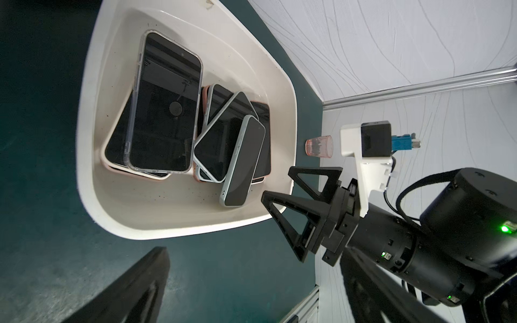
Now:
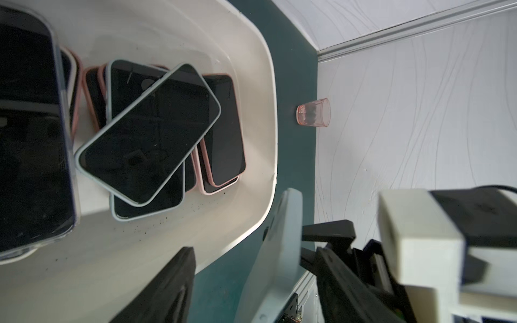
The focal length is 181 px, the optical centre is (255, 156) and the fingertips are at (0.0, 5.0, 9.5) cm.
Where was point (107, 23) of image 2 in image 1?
[209, 64]
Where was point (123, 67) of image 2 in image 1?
[218, 88]
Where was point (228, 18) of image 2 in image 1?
[274, 70]
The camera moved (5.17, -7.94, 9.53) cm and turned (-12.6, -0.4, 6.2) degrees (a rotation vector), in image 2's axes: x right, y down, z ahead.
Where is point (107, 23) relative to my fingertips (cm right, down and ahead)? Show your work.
Same point in image 1: (209, 64)
Lens distortion: small
With the camera's turn undone = (209, 64) rotated by (12.6, 0.4, -6.2) degrees = (190, 14)
Disparity in x = 190 - 107 = 83 px
Pixels from centre = 190 - 255 = -65 px
Depth = (focal length · move right - pixels from centre · move ahead) / disparity = (181 · 5.17 - (-65) · 9.53) / 83 = (935.77 - (-619.45)) / 83 = 1555.22 / 83 = 18.7 cm
Right of the camera ≈ -15.4 cm
Down from the camera ≈ -12.9 cm
From the fingertips = (right, down, depth) - fingertips = (-15.4, -12.9, 18.7) - (0.0, 5.0, 9.5) = (-15.4, -17.9, 9.2) cm
Between the fingers? no
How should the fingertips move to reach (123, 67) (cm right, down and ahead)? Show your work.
Same point in image 1: (218, 88)
Lens distortion: small
With the camera's turn undone = (218, 88) rotated by (12.6, 0.4, -6.2) degrees = (205, 43)
Disparity in x = 205 - 123 = 82 px
Pixels from centre = 205 - 255 = -50 px
Depth = (focal length · move right - pixels from centre · move ahead) / disparity = (181 · 5.17 - (-50) · 9.53) / 82 = (935.77 - (-476.5)) / 82 = 1412.27 / 82 = 17.2 cm
Right of the camera ≈ -12.5 cm
Down from the camera ≈ -7.9 cm
From the fingertips = (right, down, depth) - fingertips = (-12.5, -7.9, 17.2) - (0.0, 5.0, 9.5) = (-12.5, -12.9, 7.7) cm
Between the fingers? no
